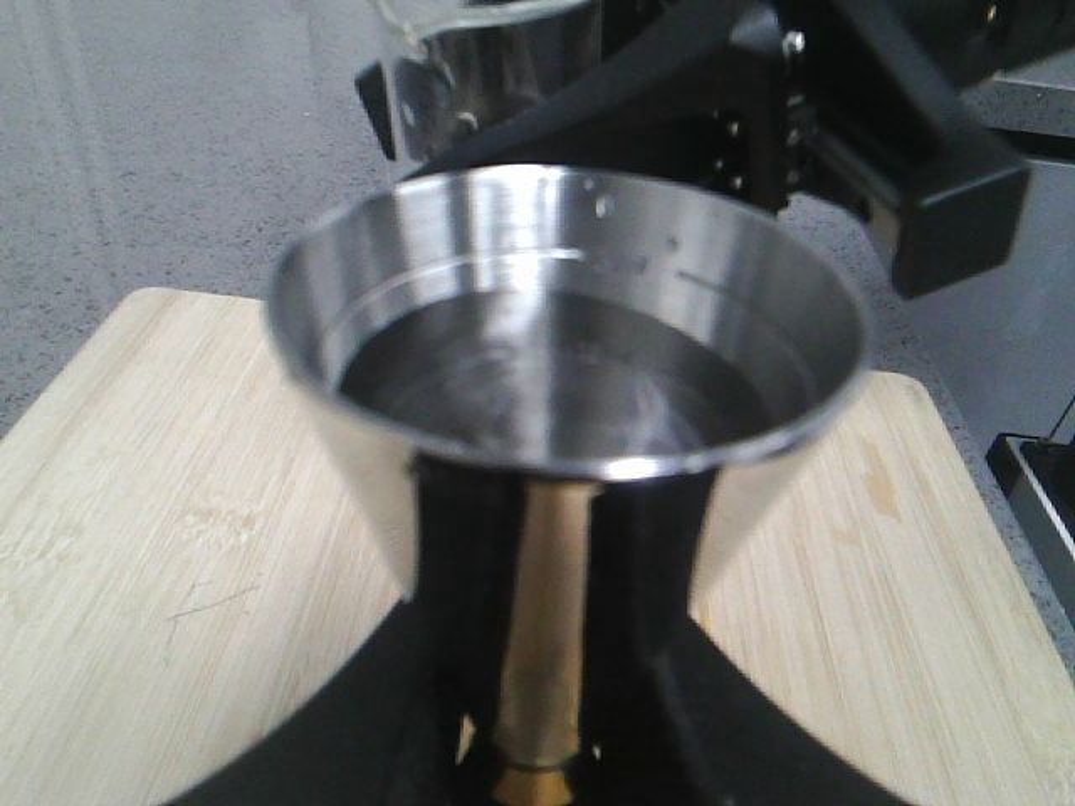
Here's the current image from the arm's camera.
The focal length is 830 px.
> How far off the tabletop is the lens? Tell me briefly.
It's 185 mm up.
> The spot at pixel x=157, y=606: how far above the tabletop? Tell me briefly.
It's 19 mm up.
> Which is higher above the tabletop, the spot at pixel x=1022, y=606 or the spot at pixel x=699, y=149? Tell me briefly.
The spot at pixel x=699, y=149 is higher.
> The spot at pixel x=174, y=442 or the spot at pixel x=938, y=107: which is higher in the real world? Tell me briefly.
The spot at pixel x=938, y=107 is higher.
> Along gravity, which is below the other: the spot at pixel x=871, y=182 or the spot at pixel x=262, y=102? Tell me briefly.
The spot at pixel x=262, y=102 is lower.
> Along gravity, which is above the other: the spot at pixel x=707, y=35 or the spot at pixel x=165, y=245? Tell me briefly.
It's the spot at pixel x=707, y=35.
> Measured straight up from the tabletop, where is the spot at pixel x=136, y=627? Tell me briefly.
It's 19 mm up.
